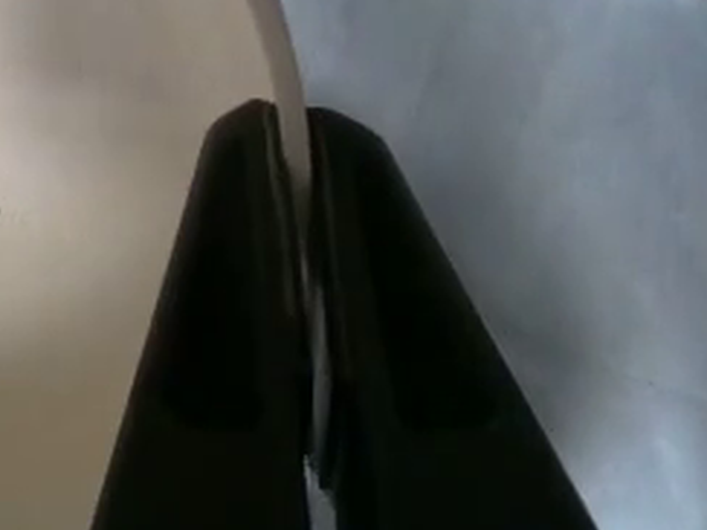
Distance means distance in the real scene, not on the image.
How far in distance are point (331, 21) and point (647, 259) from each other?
0.914ft

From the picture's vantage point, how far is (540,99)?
685 mm

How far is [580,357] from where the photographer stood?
70.9 cm

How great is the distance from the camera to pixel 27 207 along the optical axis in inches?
7.10

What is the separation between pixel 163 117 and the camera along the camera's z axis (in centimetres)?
16.4

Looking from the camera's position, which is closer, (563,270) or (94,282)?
(94,282)

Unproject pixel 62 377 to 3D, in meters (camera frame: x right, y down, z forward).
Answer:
(-0.053, 0.021, 0.169)

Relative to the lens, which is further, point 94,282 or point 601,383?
point 601,383

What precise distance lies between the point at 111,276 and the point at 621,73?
56.8cm

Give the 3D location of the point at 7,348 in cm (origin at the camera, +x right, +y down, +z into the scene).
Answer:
(-6.6, 1.6, 17.5)

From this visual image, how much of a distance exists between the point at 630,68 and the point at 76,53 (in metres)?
0.569

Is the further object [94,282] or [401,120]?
[401,120]

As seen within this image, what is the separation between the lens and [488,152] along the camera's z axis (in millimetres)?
695

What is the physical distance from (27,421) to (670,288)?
59.4 cm

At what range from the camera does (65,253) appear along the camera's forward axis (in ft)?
0.585

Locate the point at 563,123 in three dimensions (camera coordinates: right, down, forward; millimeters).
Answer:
(144, -101, 685)

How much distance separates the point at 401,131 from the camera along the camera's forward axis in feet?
2.302

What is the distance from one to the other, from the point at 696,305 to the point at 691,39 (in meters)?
0.182

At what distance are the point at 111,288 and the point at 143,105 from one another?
0.035 metres

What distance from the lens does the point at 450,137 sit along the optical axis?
0.696m

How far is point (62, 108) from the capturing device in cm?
17.3
